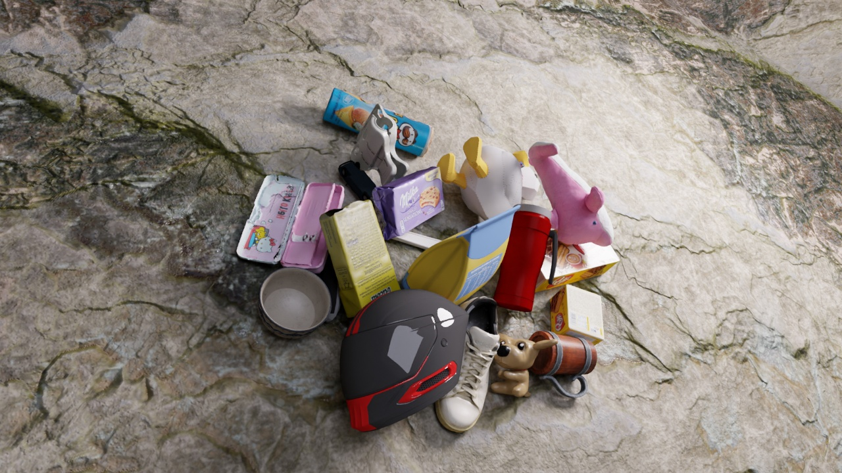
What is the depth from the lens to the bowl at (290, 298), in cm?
96.8
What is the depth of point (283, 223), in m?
1.048
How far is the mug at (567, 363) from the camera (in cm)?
112.3
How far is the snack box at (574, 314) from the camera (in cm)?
120.6
